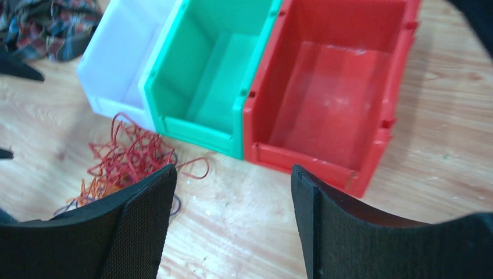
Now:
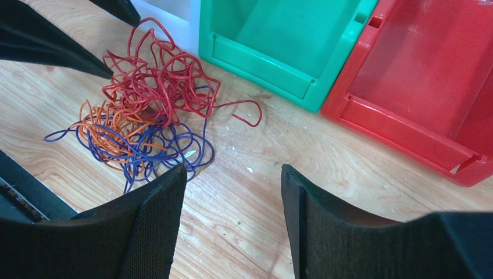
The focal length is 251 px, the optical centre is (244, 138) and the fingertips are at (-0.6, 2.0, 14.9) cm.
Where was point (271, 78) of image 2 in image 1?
[206, 140]
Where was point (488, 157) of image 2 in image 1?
[359, 172]
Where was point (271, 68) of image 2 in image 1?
[203, 134]
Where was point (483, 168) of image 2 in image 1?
[360, 182]
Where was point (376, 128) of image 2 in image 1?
[284, 163]
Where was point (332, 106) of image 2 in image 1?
[249, 153]
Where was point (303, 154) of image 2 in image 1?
[245, 193]
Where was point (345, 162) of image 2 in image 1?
[278, 194]
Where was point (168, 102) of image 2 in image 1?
[136, 171]
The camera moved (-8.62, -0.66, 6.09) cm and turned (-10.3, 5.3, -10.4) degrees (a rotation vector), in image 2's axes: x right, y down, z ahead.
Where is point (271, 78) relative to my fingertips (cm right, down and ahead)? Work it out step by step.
Match in image 1: (206, 140)
Lens distortion: small
Without the rotation = (206, 140) rotated by (10.3, -5.3, 10.4) degrees = (185, 85)
Shift in x = 185 - 271 = -86 px
Pixels from centre = 185 - 244 = -59 px
Depth = (focal length * move right - pixels from centre * move ahead) / shift = (251 * (-8.62) - (-59) * 6.09) / (-86) = (-2163.62 - (-359.31)) / (-86) = -1804.31 / (-86) = 21.0 cm
Right of the camera = (x - centre x) * depth / focal length = (271 - 244) * 21.0 / 251 = 2.3 cm
Down from the camera = (y - centre y) * depth / focal length = (78 - 138) * 21.0 / 251 = -5.0 cm
From the fingertips = (right, down, depth) - fingertips = (2.3, -5.0, 21.0) - (-0.6, 2.0, 14.9) = (2.9, -7.0, 6.1) cm
Between the fingers? no
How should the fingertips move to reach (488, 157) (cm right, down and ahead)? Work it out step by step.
Match in image 1: (359, 172)
Lens distortion: small
Without the rotation = (359, 172) rotated by (10.3, -5.3, 10.4) degrees = (327, 144)
Shift in x = 327 - 488 = -161 px
Pixels from centre = 327 - 244 = 83 px
Depth = (focal length * move right - pixels from centre * move ahead) / shift = (251 * (-8.62) - 83 * 6.09) / (-161) = (-2163.62 - 505.47) / (-161) = -2669.09 / (-161) = 16.6 cm
Right of the camera: about 16.3 cm
Down from the camera: about 1.3 cm
From the fingertips = (right, down, depth) - fingertips = (16.3, 1.3, 16.6) - (-0.6, 2.0, 14.9) = (16.9, -0.7, 1.7) cm
Between the fingers? no
